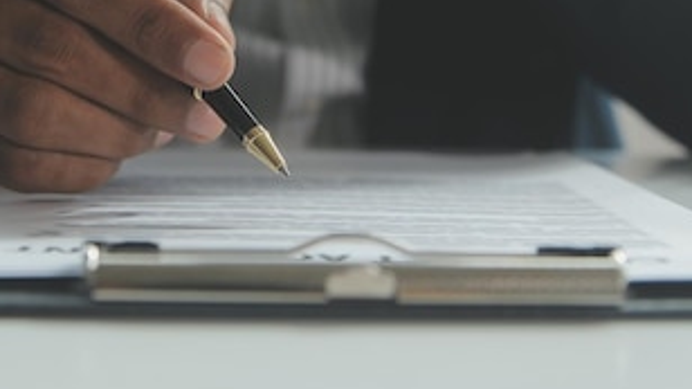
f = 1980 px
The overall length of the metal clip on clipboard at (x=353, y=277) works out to 106 mm.
